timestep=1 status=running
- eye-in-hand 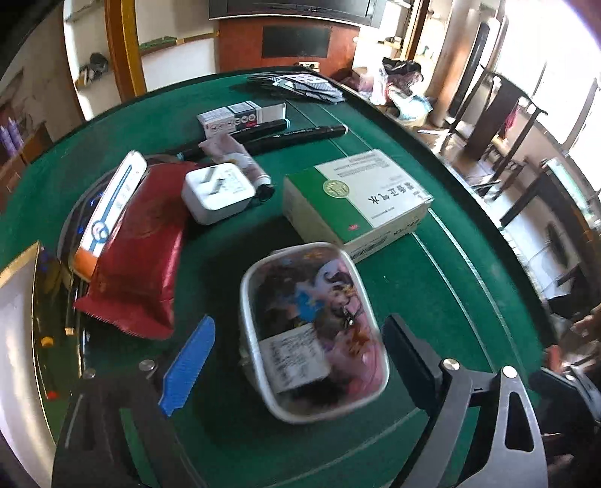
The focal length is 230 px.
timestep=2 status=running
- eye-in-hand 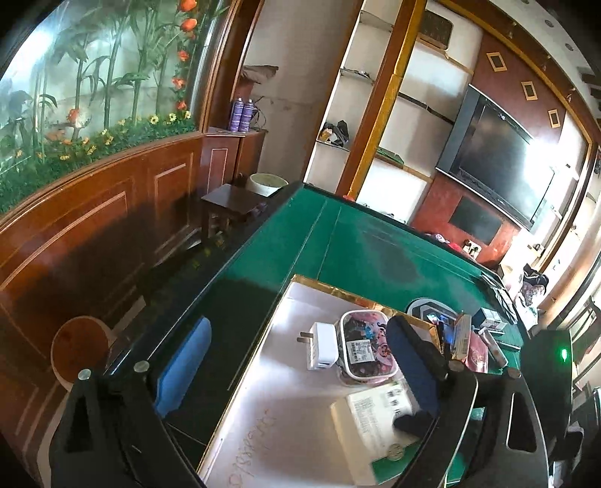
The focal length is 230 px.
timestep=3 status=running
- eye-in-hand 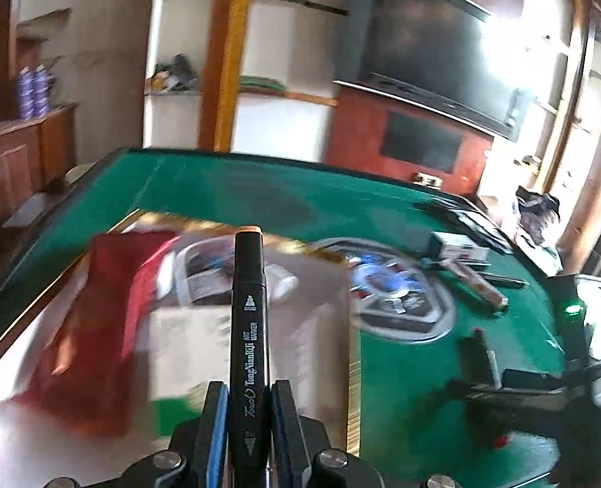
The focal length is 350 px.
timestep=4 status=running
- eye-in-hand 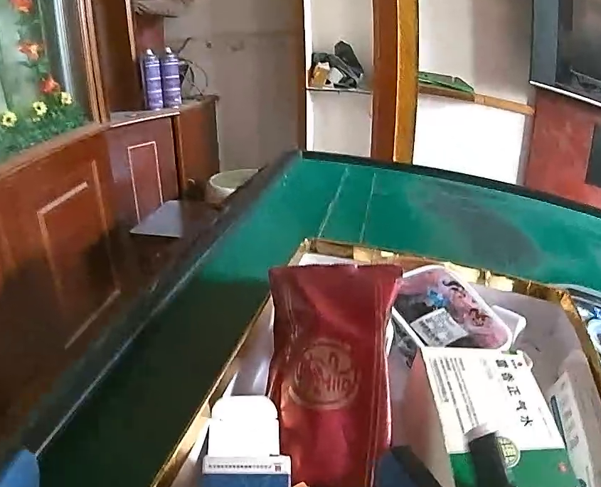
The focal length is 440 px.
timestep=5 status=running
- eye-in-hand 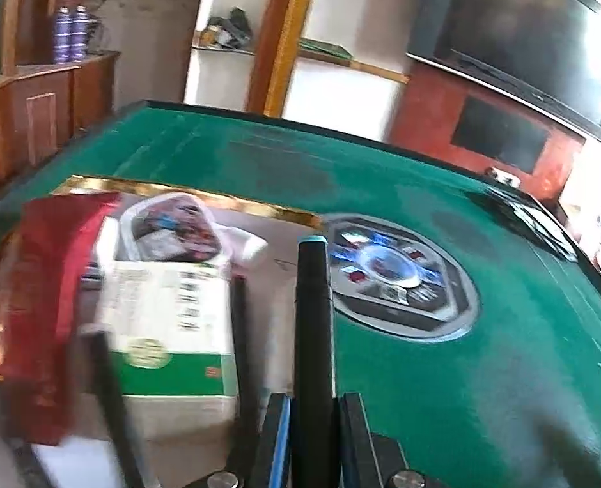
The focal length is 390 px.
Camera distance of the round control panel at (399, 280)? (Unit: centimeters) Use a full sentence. Relative to the camera, the round control panel at (399, 280) sits at a depth of 35.7 centimetres.
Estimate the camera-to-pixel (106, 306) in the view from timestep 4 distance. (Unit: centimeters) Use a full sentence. Pixel (106, 306) in the view from timestep 4 lies at roughly 131.8 centimetres from the camera.
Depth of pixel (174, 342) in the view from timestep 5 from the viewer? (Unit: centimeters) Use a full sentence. The z-distance from the camera to pixel (174, 342) in the view from timestep 5 is 18.3 centimetres.
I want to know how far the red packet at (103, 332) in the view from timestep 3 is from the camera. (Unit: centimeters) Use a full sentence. Seen from the camera, the red packet at (103, 332) in the view from timestep 3 lies at a depth of 18.8 centimetres.
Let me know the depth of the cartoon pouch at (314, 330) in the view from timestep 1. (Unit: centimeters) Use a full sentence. The estimated depth of the cartoon pouch at (314, 330) in the view from timestep 1 from the camera is 11.4 centimetres.
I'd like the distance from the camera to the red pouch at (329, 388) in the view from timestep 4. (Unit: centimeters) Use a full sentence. The range from the camera to the red pouch at (329, 388) in the view from timestep 4 is 20.6 centimetres.
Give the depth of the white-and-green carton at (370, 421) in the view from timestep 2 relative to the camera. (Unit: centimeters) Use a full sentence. Measured from the camera, the white-and-green carton at (370, 421) in the view from timestep 2 is 16.2 centimetres away.
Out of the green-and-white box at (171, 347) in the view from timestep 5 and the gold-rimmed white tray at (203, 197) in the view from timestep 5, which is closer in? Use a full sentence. Comparing the green-and-white box at (171, 347) in the view from timestep 5 with the gold-rimmed white tray at (203, 197) in the view from timestep 5, the nearer to the camera is the green-and-white box.
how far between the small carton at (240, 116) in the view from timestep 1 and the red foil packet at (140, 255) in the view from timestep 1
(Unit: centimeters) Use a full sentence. The distance from the small carton at (240, 116) in the view from timestep 1 to the red foil packet at (140, 255) in the view from timestep 1 is 19.5 centimetres.
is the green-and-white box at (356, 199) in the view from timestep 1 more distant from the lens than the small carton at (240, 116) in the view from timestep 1 nope
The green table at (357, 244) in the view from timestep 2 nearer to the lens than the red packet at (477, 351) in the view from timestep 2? nope
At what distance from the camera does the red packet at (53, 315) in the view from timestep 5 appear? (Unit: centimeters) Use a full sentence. The distance between the lens and the red packet at (53, 315) in the view from timestep 5 is 18.4 centimetres.
